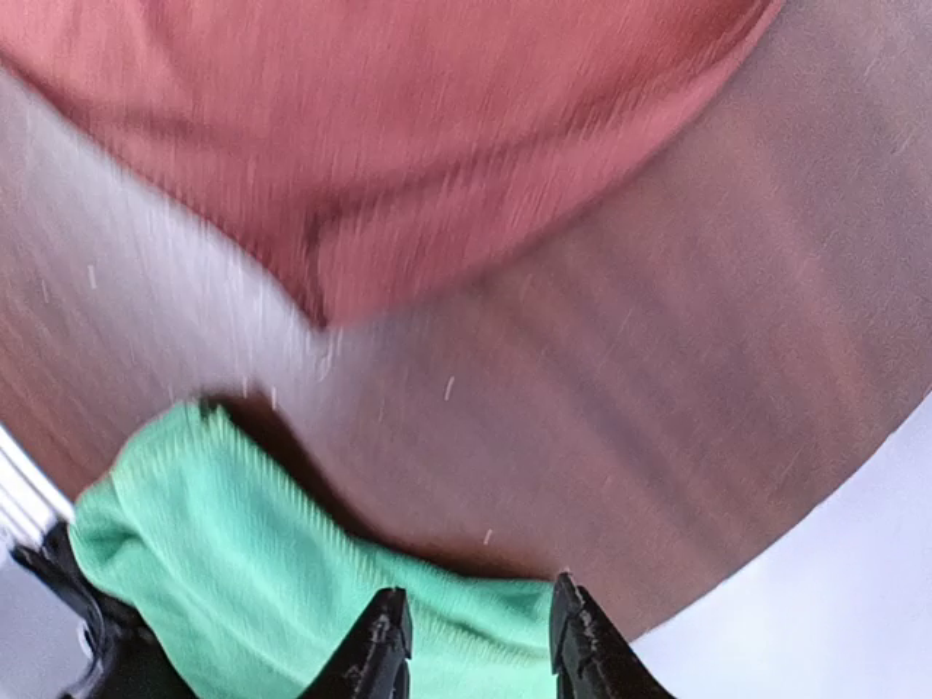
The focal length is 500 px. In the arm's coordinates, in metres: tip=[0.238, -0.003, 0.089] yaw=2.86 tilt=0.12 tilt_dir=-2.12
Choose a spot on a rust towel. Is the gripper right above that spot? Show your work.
Rust towel: pixel (380, 146)
Spot straight below the gripper: (471, 437)
Offset right in the picture: about -0.025 m
Offset up in the picture: about 0.097 m
Picture right, in the arm's axes = (cos(yaw), sin(yaw)) = (cos(2.86), sin(2.86)) = (-0.961, 0.278)
Picture up, in the arm's axes = (-sin(yaw), cos(yaw)) = (-0.278, -0.961)
Move = offset right * picture right + offset up * picture up = -0.025 * (-0.961, 0.278) + 0.097 * (-0.278, -0.961) = (-0.003, -0.100) m
Goal = tip + move = (0.238, -0.003) + (-0.003, -0.100) = (0.235, -0.103) m
Length of the move = sqrt((-0.003)^2 + (-0.100)^2) = 0.100 m
Lined up (within 0.02 m)? 0.100 >= 0.02, so no
